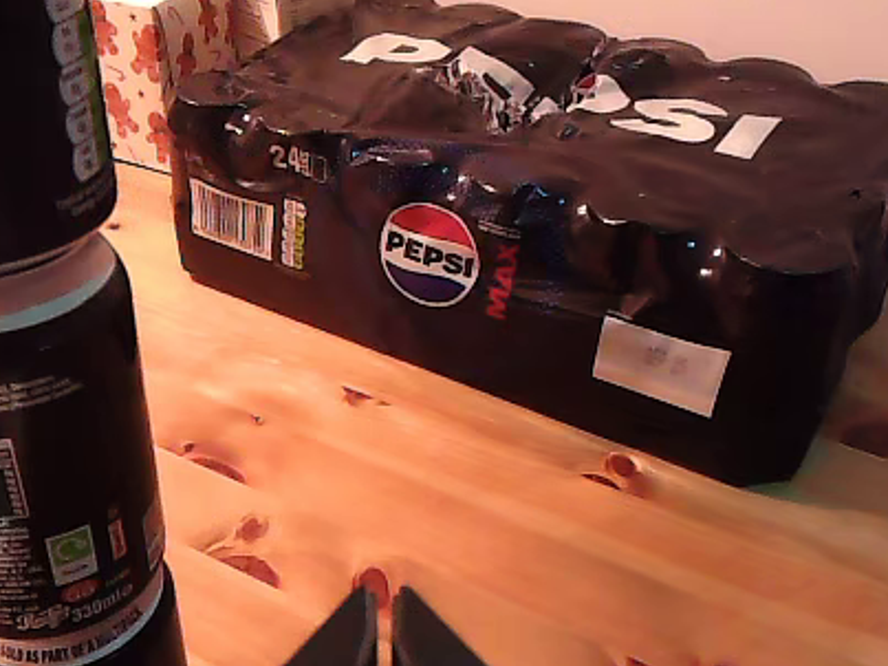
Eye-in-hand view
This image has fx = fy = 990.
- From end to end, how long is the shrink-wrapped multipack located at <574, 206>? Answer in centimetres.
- 39.4cm
